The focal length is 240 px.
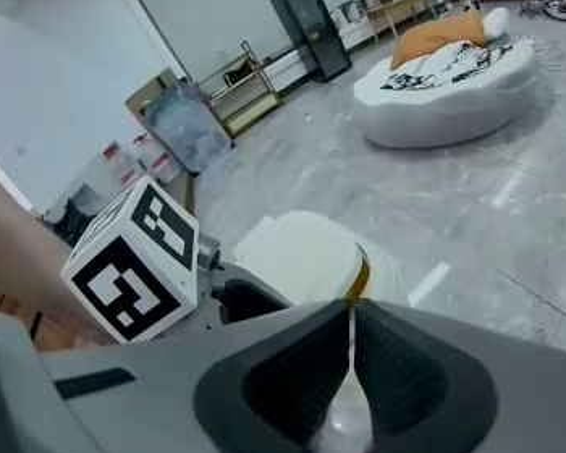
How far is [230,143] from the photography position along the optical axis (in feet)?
7.467

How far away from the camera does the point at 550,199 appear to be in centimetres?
42.9

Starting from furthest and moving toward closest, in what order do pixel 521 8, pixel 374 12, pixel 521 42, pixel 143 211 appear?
pixel 374 12
pixel 521 8
pixel 521 42
pixel 143 211

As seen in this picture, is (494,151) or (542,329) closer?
(542,329)

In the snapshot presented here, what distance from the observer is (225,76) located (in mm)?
2396

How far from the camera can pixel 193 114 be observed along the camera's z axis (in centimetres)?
204.4

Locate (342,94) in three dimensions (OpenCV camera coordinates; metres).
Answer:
(0.445, -1.087, 1.774)

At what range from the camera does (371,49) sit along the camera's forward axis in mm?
2329

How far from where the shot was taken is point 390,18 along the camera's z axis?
6.487ft

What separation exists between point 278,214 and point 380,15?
2749 millimetres

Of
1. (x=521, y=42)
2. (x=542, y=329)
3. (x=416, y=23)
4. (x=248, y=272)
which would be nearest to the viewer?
(x=248, y=272)

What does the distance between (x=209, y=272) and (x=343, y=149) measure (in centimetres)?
116.9

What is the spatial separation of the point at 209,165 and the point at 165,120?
563 mm

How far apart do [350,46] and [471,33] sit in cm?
227.8

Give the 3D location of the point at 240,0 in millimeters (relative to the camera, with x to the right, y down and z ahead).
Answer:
(-655, -2410, 2080)

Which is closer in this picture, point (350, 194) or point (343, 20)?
point (350, 194)

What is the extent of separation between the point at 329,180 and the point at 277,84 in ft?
6.663

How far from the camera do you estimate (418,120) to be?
2.498ft

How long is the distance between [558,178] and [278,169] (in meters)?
1.394

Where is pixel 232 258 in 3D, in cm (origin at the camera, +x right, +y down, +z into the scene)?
(-24.0, 14.9, 119.7)

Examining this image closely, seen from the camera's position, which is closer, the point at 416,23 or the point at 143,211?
the point at 143,211

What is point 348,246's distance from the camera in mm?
327

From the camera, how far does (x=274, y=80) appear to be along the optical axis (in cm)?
253.2
